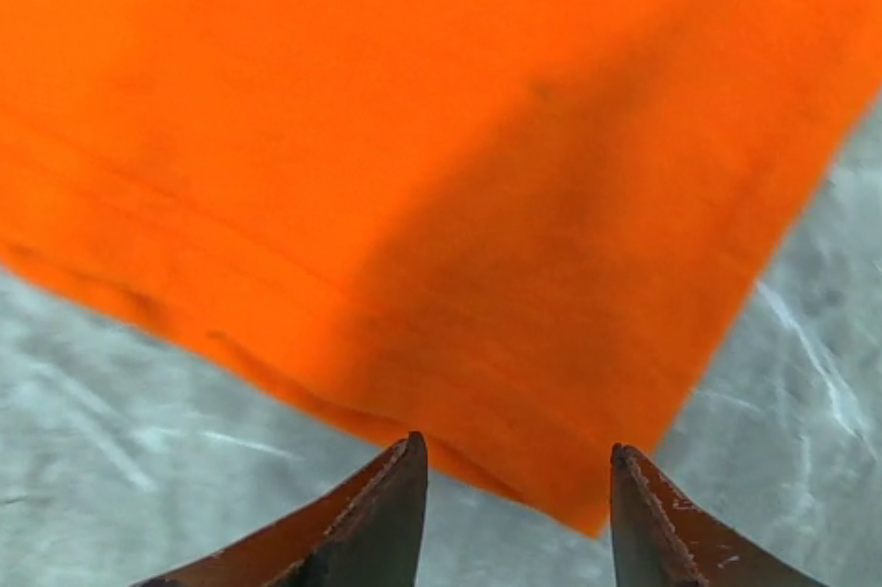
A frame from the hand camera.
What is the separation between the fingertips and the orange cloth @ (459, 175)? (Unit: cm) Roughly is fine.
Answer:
6 centimeters
